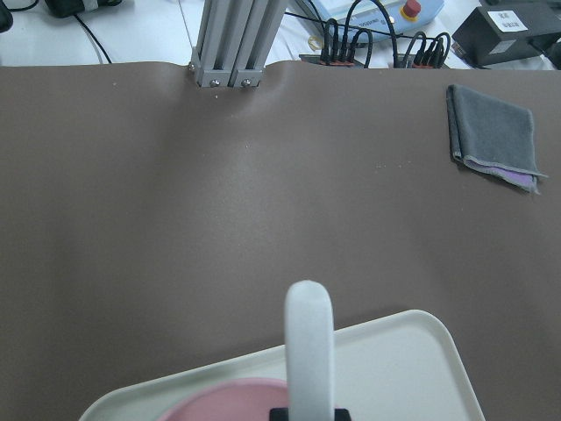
Q: Estimate, in the real 3D scene, the distance from the spot at pixel 382,106 to the spot at pixel 4,296.
(1) 10 inches
(2) 16 inches
A: (2) 16 inches
Q: Is it the spot at pixel 118,163 or the spot at pixel 271,383 that's farther from the camera?
(1) the spot at pixel 118,163
(2) the spot at pixel 271,383
A: (1) the spot at pixel 118,163
Q: Estimate how far from the lens the spot at pixel 4,296 is.
(1) 6 inches
(2) 11 inches
A: (2) 11 inches
Q: distance from camera to the spot at pixel 140,316?
(1) 12 inches
(2) 22 inches
A: (1) 12 inches
Q: The spot at pixel 506,385 vs the spot at pixel 382,106, which is nearer the lens?
(1) the spot at pixel 506,385
(2) the spot at pixel 382,106
A: (1) the spot at pixel 506,385
